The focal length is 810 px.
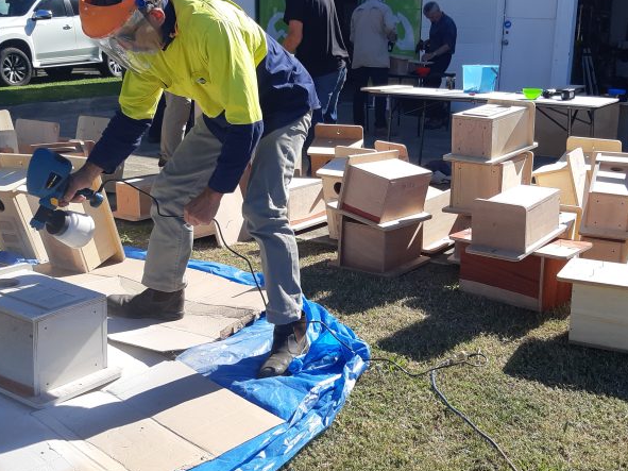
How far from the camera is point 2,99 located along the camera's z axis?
13.4 m

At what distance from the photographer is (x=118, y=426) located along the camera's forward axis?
305 centimetres

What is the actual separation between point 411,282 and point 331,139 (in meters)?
2.54

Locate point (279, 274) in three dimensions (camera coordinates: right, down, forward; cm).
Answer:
(-14, 17, 344)

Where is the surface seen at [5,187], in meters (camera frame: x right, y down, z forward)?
(-1.83, -0.29, 4.99)

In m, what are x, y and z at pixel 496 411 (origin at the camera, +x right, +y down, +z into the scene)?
(0.73, 0.71, 3.21)

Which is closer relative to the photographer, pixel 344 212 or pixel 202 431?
pixel 202 431

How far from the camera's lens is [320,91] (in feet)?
21.6

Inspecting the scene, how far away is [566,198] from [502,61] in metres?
7.36

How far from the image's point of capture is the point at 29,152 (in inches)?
235

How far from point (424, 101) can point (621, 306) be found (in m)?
5.20

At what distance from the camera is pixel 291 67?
11.2 ft

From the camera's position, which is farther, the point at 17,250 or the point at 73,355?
the point at 17,250

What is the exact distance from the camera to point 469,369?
3.58 metres

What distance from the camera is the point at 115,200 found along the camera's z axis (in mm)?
6421

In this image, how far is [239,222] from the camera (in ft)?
18.5

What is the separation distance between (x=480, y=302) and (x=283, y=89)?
69.9 inches

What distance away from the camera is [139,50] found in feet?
9.84

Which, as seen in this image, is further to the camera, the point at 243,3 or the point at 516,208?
the point at 243,3

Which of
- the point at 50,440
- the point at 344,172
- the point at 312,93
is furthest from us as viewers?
the point at 344,172

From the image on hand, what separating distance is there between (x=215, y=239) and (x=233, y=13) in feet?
8.15

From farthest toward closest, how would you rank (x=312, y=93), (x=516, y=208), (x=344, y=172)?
(x=344, y=172) > (x=516, y=208) > (x=312, y=93)

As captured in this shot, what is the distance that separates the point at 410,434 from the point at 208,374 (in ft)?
3.07
